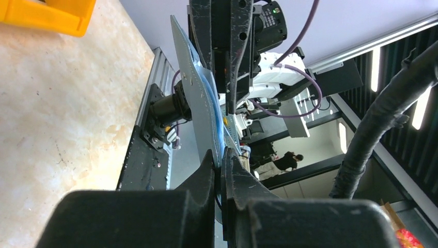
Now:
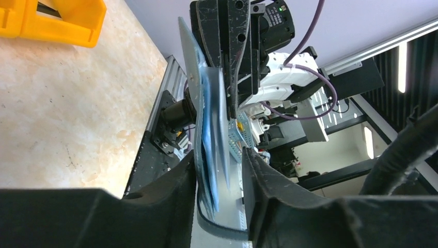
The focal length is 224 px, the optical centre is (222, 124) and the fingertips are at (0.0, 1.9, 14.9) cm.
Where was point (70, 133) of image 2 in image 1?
[59, 128]
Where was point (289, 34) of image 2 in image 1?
[281, 36]
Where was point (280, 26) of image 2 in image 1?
[273, 27]
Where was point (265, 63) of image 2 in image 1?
[257, 62]
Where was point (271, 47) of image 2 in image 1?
[264, 48]
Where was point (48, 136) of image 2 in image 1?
[36, 132]
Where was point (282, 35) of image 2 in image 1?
[275, 36]
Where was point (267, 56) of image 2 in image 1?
[259, 56]
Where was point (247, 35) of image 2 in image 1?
[248, 34]
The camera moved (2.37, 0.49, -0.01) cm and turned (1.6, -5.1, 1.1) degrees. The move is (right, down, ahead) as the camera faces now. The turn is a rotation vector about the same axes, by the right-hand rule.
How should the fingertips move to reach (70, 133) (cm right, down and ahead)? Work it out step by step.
In image 1: (59, 128)
Lens distortion: small
With the camera's turn undone = (59, 128) rotated by (-1.6, 5.1, -1.1) degrees = (88, 137)
Parallax in x = 88 − 70 = 18 px
Pixels from centre = 88 − 222 = -134 px
Depth = (focal length × move right − pixels from centre × move ahead) ÷ parallax = (224 × 2.37 − (-134) × (-0.01)) ÷ 18 = (530.88 − 1.34) ÷ 18 = 529.54 ÷ 18 = 29.4 cm
Right of the camera ≈ -20.2 cm
Down from the camera ≈ 1.2 cm
Offset = (right, down, depth) − fingertips = (-20.2, 1.2, 29.4) − (0.0, 1.9, 14.9) = (-20.2, -0.7, 14.5) cm
Between the fingers? no
